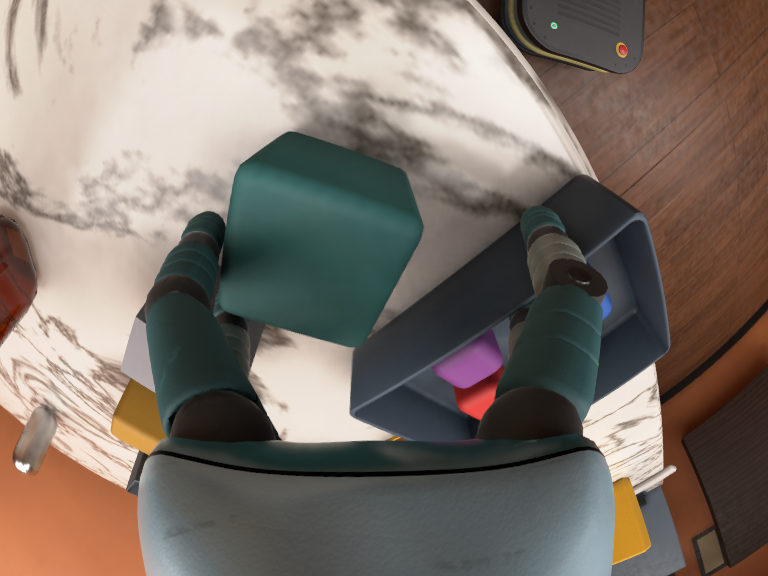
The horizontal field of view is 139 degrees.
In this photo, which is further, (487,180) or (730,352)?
(730,352)

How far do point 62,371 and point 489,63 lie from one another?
0.510 m

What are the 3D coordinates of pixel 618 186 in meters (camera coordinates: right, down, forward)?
(1.007, -0.436, 1.056)

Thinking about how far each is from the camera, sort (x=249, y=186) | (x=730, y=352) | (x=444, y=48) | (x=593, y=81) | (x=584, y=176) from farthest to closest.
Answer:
1. (x=730, y=352)
2. (x=593, y=81)
3. (x=584, y=176)
4. (x=444, y=48)
5. (x=249, y=186)

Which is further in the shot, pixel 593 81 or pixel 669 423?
pixel 669 423

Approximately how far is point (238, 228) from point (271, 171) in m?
0.020

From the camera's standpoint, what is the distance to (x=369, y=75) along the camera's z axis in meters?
0.110

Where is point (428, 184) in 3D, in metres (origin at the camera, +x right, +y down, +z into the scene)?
(0.021, -0.048, 0.141)

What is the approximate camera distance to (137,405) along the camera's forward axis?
0.199 metres

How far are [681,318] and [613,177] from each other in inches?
60.31

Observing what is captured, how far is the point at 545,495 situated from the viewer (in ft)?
0.094

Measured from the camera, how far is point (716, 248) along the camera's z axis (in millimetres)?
1239

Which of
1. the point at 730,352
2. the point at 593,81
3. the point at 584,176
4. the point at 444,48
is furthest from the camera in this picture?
the point at 730,352

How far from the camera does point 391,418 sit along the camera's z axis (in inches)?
7.53

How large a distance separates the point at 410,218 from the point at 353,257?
21mm

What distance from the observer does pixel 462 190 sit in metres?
0.143

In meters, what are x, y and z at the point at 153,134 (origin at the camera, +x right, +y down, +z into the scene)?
(-0.114, -0.076, 0.115)

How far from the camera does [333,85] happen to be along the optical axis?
0.368 ft

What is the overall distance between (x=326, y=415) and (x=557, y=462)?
0.844 feet

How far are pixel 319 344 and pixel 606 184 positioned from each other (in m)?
1.377

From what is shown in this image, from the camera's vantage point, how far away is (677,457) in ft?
6.153

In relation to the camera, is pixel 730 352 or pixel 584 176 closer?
pixel 584 176

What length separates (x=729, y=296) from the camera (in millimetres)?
1520
